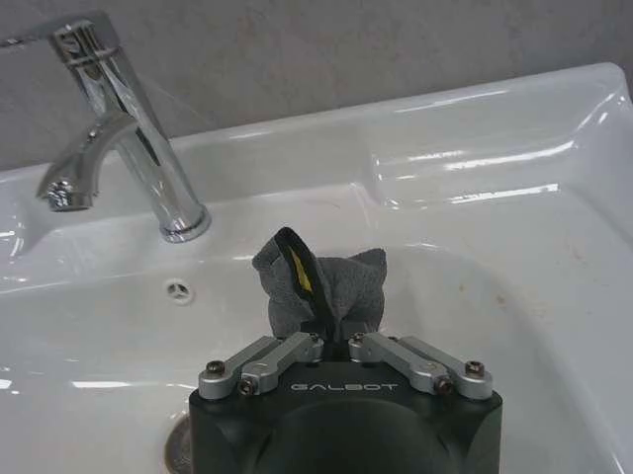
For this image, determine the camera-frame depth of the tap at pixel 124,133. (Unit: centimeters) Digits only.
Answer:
29.3
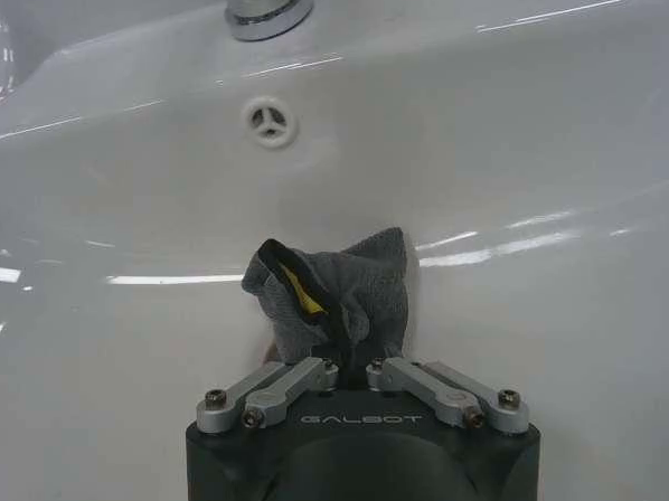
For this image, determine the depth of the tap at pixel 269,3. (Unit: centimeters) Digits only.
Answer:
23.1
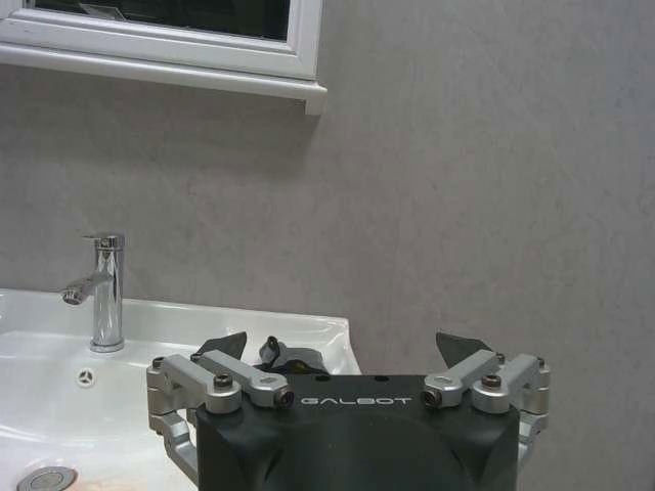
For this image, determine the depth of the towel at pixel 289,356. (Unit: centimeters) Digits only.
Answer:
55.1
